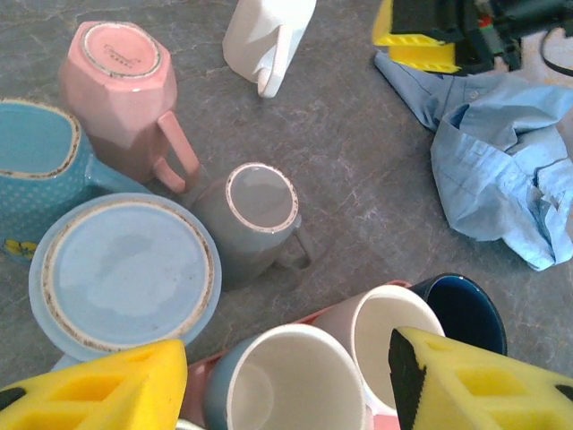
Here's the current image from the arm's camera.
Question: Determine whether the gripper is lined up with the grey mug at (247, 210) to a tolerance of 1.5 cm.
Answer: no

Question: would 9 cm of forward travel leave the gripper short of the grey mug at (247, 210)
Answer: yes

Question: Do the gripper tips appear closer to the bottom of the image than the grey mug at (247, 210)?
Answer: Yes.

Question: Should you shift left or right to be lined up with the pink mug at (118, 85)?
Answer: To reach the pink mug at (118, 85), the hand has to go left.

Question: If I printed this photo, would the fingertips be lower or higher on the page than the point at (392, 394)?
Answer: The fingertips are higher in the photo.

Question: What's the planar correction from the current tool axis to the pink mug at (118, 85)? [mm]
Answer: To line the gripper up with the pink mug at (118, 85) in its own frame, it should move 105 mm left and 50 mm up.

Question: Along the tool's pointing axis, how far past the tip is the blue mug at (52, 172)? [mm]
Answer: The along-axis distance from the fingertips to the blue mug at (52, 172) works out to 105 mm.

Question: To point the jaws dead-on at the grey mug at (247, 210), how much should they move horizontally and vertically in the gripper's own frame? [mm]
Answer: To center the grey mug at (247, 210) on the tool axis, the gripper moves 26 mm left and 24 mm down.

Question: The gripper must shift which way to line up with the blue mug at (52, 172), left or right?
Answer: Relative to the end effector, the blue mug at (52, 172) falls on the left.

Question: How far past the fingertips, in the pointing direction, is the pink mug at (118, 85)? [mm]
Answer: Ignoring sideways offset, the pink mug at (118, 85) is ahead of the fingertips along the approach axis by 159 mm.

